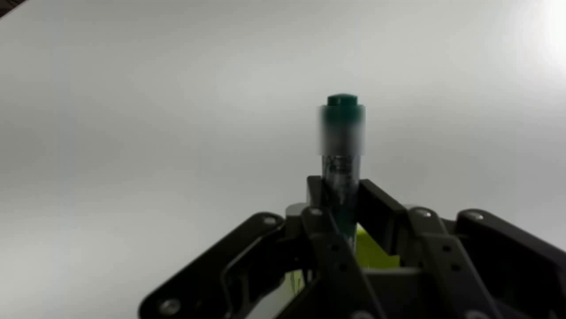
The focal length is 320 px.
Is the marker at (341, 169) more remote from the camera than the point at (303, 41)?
no
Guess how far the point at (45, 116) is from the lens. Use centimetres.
It's roughly 29.2cm from the lens.
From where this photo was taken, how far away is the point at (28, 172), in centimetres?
The depth is 28.4cm.
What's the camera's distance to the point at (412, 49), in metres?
Approximately 0.356m.
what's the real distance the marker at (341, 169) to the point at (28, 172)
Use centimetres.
Estimated: 28.4cm.
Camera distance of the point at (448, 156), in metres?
It's roughly 0.346m from the lens.
